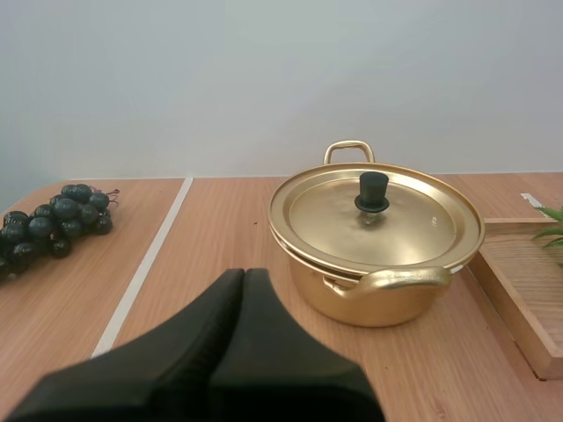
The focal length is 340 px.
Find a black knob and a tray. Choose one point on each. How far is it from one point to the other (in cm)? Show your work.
Black knob: pixel (370, 201), depth ≈ 27.3 cm
Tray: pixel (519, 272), depth ≈ 30.7 cm
Gap in the image plane ≈ 15.7 cm
Depth gap = 30.7 - 27.3 = 3.4 cm
Straight-line distance = √(gap in the image plane² + depth gap²) = √(15.7² + 3.4²) = 16.1 cm
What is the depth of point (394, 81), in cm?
42.3
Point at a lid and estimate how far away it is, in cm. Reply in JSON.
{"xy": [361, 219], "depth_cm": 27.0}
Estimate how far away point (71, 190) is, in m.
0.376
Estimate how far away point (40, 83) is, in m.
0.429
